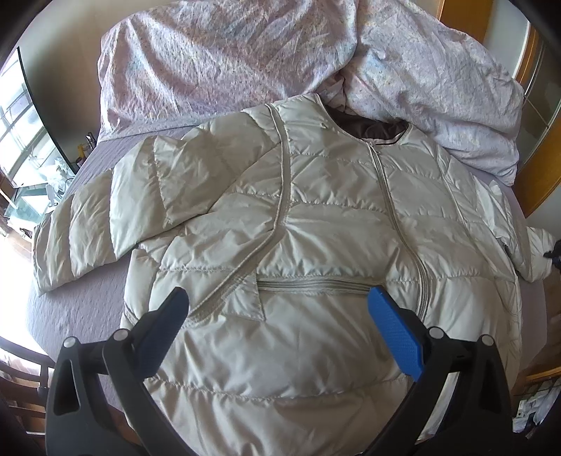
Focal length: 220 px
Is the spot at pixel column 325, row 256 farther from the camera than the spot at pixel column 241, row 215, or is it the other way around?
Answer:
spot at pixel column 241, row 215
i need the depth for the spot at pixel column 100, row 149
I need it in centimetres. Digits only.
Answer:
34.2
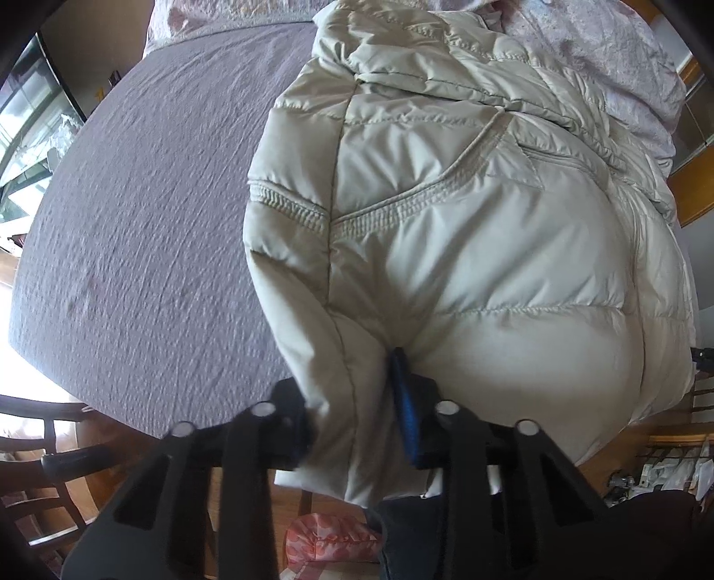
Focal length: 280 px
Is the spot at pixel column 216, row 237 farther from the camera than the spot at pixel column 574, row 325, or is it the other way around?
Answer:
spot at pixel column 216, row 237
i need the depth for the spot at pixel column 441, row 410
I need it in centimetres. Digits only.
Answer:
7.5
